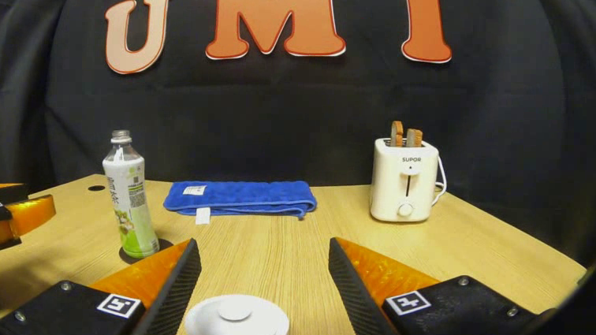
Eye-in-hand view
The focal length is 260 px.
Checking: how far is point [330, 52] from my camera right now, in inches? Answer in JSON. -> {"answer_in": 23.7}
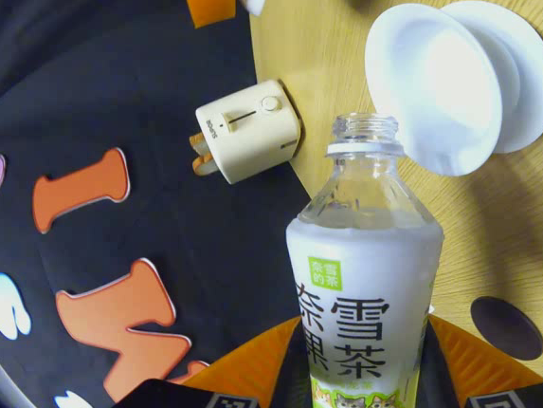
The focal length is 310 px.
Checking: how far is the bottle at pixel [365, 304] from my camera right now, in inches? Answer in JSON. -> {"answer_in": 3.5}
